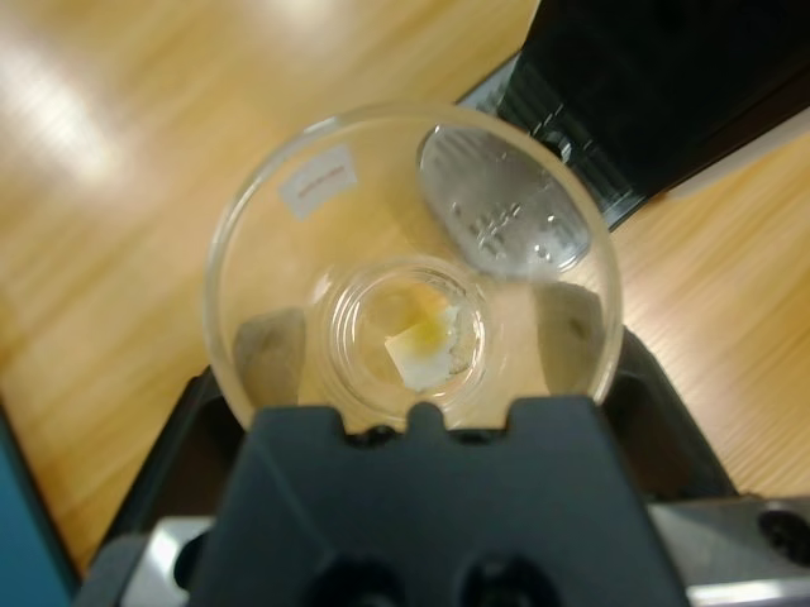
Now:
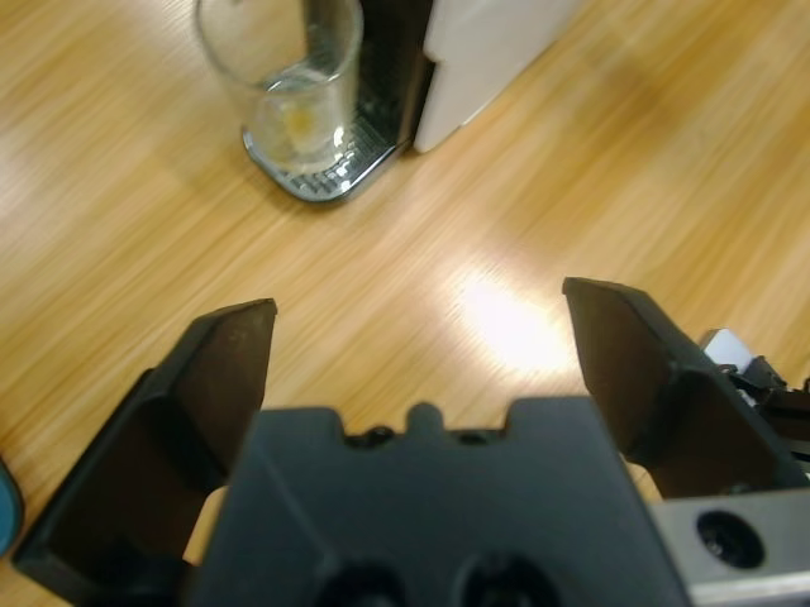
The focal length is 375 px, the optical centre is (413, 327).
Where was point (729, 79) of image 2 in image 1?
out of view
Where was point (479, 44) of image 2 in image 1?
out of view
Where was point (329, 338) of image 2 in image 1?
hidden
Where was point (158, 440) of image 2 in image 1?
on the gripper
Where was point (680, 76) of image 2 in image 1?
out of view
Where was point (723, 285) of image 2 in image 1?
out of view
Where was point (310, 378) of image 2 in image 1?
hidden
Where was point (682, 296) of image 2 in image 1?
out of view
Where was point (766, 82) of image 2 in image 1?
out of view
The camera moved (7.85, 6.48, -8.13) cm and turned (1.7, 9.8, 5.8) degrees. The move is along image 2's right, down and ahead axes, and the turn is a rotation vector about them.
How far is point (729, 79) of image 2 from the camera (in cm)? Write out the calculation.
Match in image 1: out of view, so can't triangulate
Depth: about 34.4 cm
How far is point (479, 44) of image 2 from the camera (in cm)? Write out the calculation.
Match in image 1: out of view, so can't triangulate
Depth: about 19.6 cm
